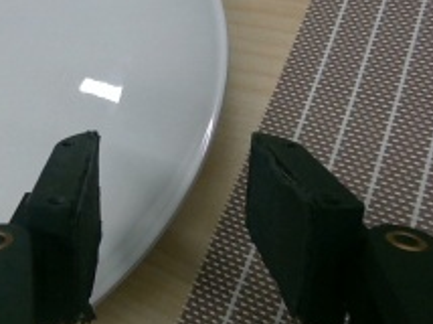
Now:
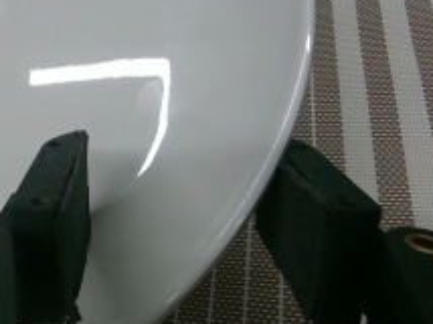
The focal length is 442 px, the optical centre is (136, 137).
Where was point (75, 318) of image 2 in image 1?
on the gripper
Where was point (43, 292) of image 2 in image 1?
on the gripper
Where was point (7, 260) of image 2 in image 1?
on the gripper
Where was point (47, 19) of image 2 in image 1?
out of view
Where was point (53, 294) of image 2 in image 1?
on the gripper
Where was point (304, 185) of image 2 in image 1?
on the gripper
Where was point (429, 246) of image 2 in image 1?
on the gripper
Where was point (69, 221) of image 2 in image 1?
on the gripper
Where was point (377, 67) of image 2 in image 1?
out of view
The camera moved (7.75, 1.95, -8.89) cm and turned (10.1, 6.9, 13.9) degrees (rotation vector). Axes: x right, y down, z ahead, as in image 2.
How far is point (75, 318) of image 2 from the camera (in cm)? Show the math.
Same point in image 1: it moves with the camera, so can't triangulate
Depth by eye ≈ 7.8 cm
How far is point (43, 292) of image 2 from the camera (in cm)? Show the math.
Same point in image 1: it moves with the camera, so can't triangulate
Depth by eye ≈ 6.9 cm
